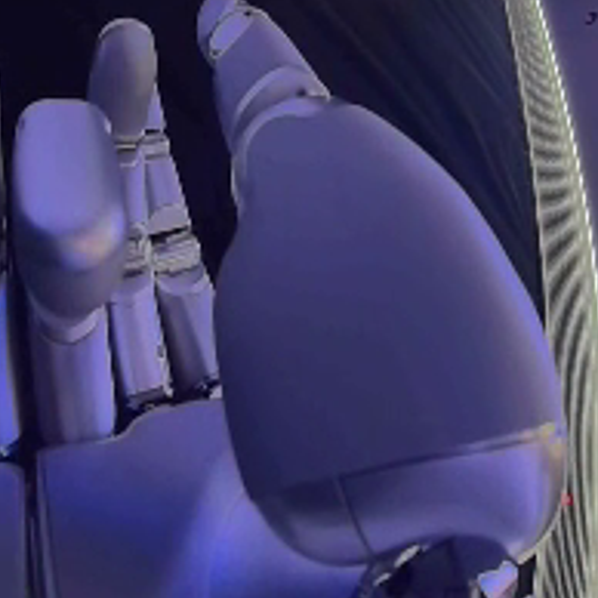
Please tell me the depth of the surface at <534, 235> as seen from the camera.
about 1.51 meters
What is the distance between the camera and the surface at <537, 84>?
about 1.70 meters
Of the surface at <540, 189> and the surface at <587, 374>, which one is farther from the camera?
the surface at <540, 189>
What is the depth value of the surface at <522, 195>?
about 1.52 meters
